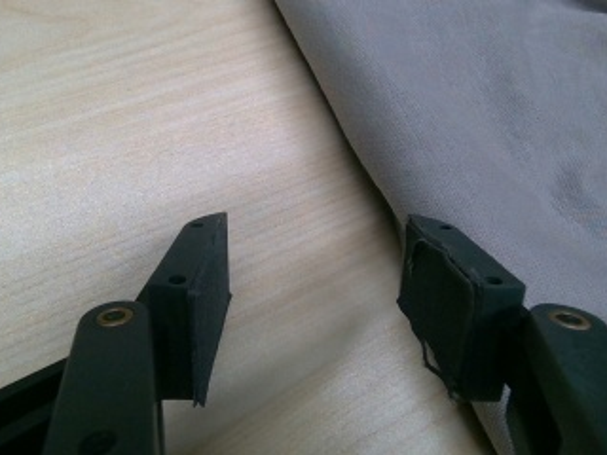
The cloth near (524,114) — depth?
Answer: ~164 millimetres.
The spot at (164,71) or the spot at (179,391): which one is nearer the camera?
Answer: The spot at (179,391).
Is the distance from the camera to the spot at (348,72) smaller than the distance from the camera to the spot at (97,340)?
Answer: No.
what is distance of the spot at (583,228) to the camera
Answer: ~149 millimetres.
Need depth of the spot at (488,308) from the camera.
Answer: ~73 millimetres.
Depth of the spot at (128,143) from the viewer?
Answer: ~117 millimetres.
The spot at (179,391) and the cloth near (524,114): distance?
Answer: ~160 millimetres.
